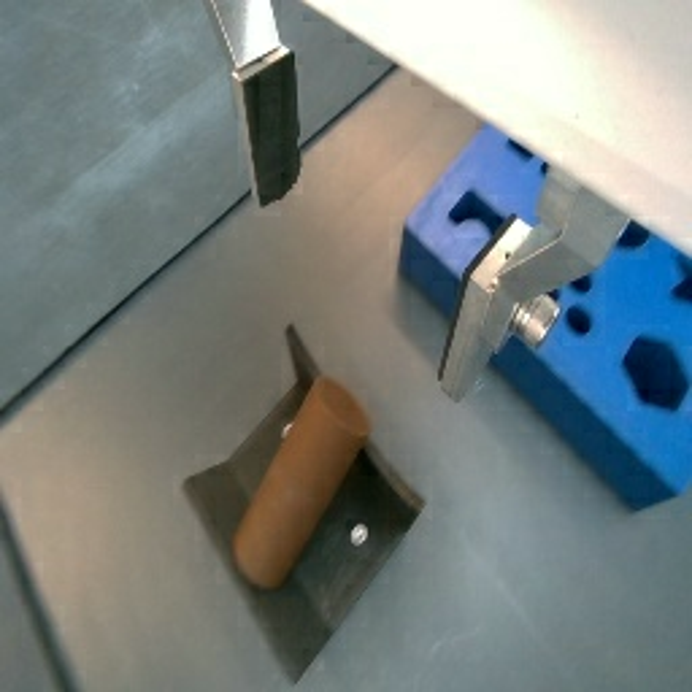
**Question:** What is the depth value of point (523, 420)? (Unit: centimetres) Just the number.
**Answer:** 32.8

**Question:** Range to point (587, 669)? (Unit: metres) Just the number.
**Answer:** 0.273

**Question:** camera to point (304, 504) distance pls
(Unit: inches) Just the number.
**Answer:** 9.7

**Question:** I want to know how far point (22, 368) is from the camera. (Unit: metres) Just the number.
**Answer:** 0.342

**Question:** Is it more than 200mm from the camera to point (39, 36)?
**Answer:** yes

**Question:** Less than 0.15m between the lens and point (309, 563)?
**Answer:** no

